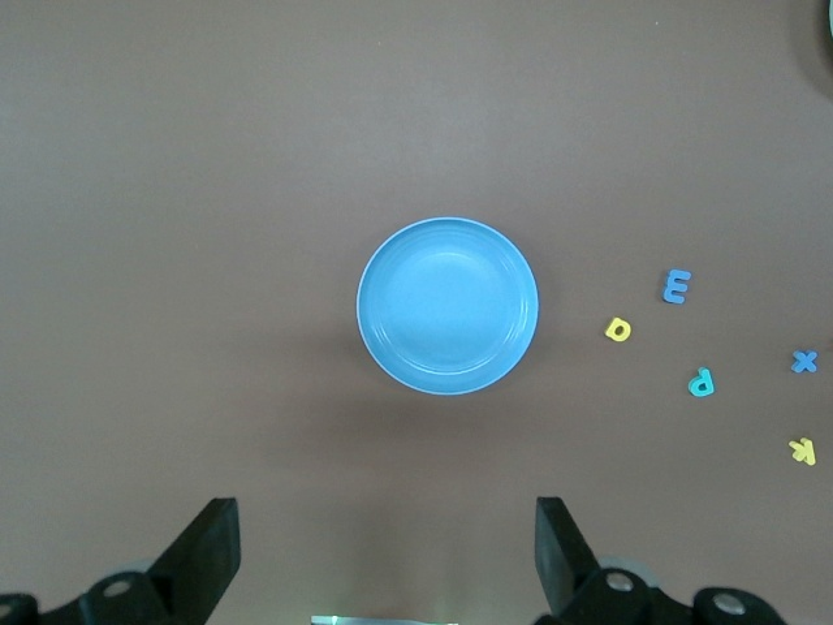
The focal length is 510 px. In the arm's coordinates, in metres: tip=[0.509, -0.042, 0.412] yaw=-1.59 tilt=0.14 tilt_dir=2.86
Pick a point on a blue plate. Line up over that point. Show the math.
Blue plate: pixel (447, 302)
Going straight down, the gripper lands at: (424, 290)
Gap right in the image ~ 0.025 m
Gap up in the image ~ -0.014 m
Image right, in the arm's axes = (cos(yaw), sin(yaw)) = (cos(-1.59), sin(-1.59)) = (-0.019, -1.000)
Image up, in the arm's axes = (-sin(yaw), cos(yaw)) = (1.000, -0.019)
Move = gap right * image right + gap up * image up = 0.025 * (-0.019, -1.000) + (-0.014) * (1.000, -0.019) = (-0.014, -0.025) m
New position = tip + move = (0.509, -0.042) + (-0.014, -0.025) = (0.495, -0.067) m
Distance to move = sqrt((-0.014)**2 + (-0.025)**2) = 0.029 m
Already lined up (within 0.02 m)? 0.029 >= 0.02, so no
